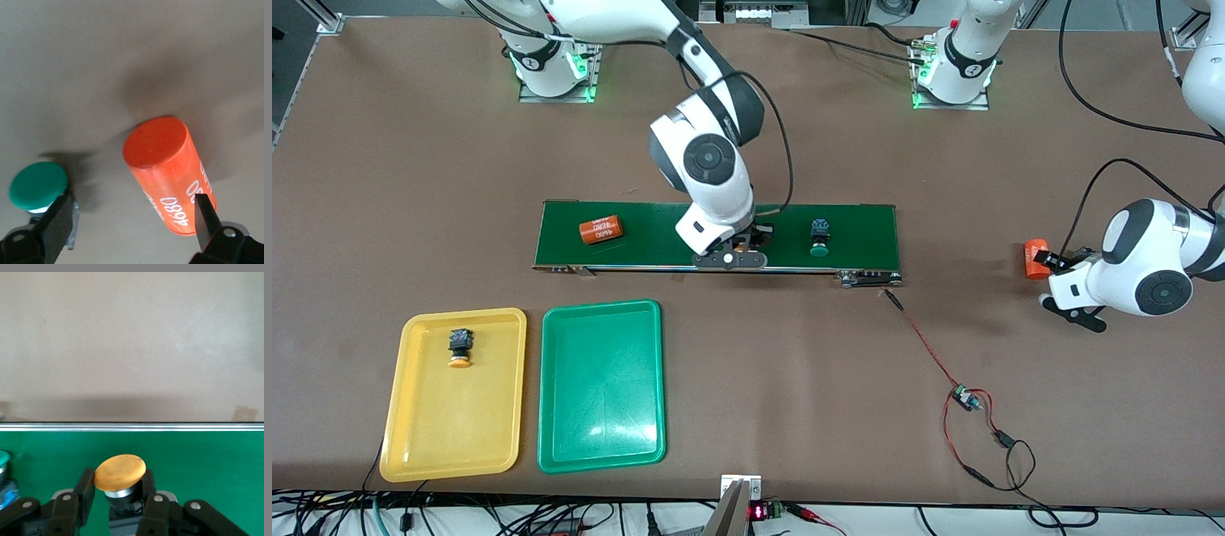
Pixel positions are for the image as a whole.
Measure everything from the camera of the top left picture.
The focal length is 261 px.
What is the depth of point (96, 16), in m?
0.145
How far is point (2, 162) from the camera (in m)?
0.203
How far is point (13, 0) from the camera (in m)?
0.138
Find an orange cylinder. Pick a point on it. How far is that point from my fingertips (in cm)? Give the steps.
Where the fingertips would meet: at (133, 204), depth ≈ 16.4 cm
Orange cylinder: at (168, 176), depth ≈ 15.7 cm
Ahead = object depth − fingertip depth = 15.7 − 16.4 = -0.7 cm
Right of the fingertips ≈ 2.1 cm
Down from the fingertips ≈ -2.0 cm
Total distance = √(ahead² + right² + down²) = √((-0.7)² + 2.1² + (-2.0)²) = 3.0 cm
